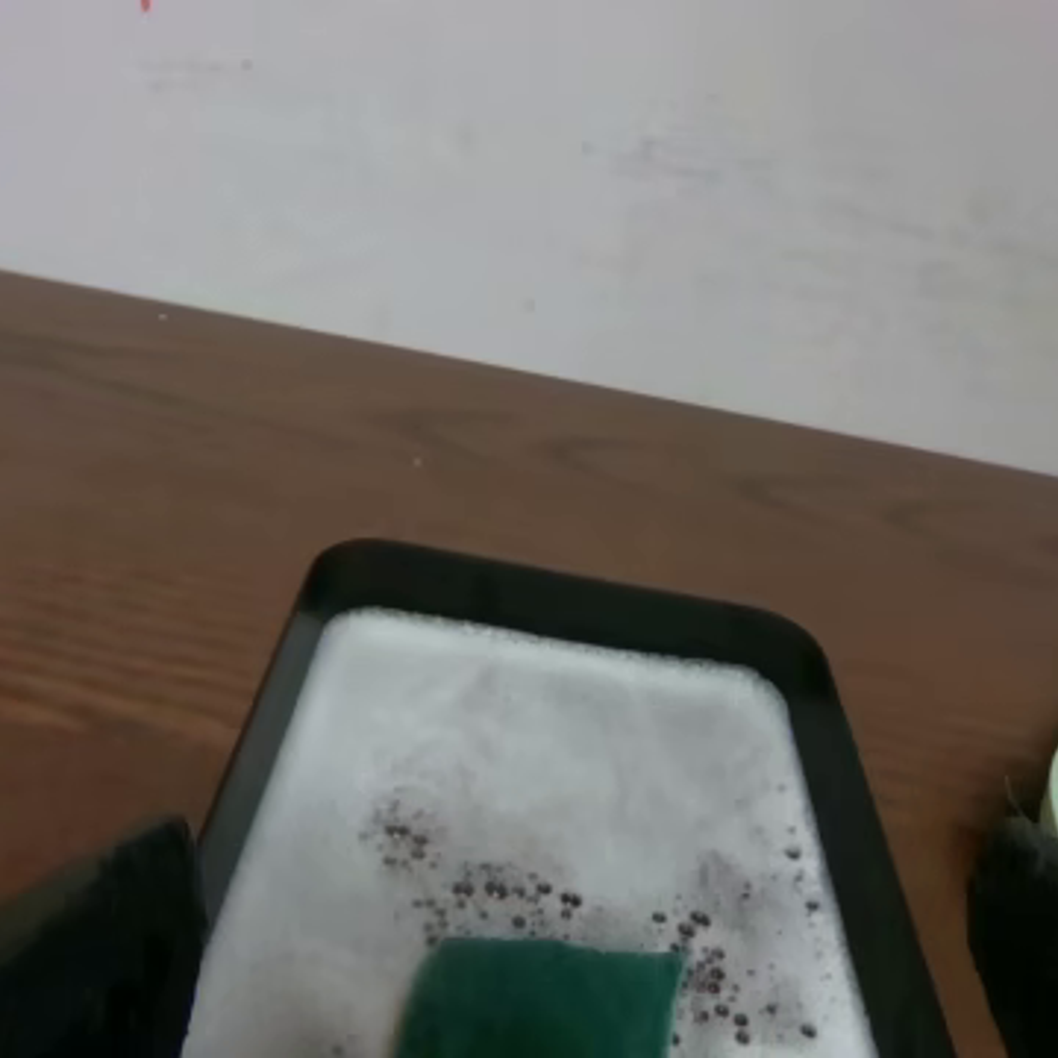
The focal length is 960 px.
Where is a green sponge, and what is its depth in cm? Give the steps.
Pixel: (548, 994)
Edges: (412, 997), (674, 997)
Size in pixels = 674 - 412 = 262 px
True size ~ 6.4 cm
Distance from the camera = focal length * true size / size in pixels = 960 * 6.4 / 262 = 23.5 cm
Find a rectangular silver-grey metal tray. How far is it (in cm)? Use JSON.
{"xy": [524, 583], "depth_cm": 34.8}
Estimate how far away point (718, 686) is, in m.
0.361
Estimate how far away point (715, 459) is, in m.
0.558
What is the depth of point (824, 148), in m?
0.534
